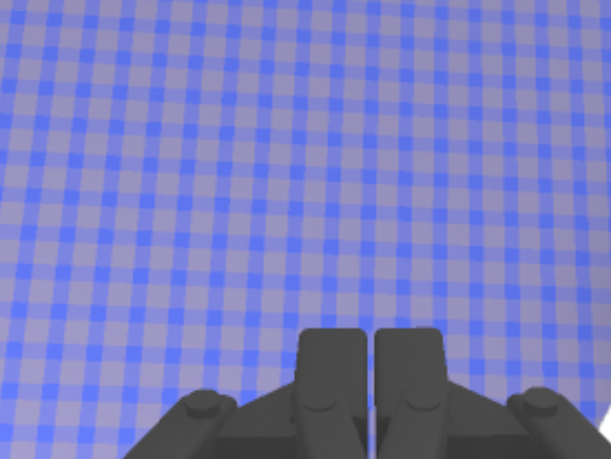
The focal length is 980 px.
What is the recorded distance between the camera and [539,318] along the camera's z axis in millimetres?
346

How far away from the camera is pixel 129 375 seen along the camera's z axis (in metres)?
0.34

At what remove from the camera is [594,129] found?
35.9 cm

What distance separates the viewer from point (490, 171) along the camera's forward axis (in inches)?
13.92

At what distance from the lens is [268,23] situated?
357mm

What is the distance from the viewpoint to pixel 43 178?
1.126 ft

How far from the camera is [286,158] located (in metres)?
0.35

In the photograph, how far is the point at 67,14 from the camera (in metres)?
0.35

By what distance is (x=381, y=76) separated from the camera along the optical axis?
35.7 centimetres
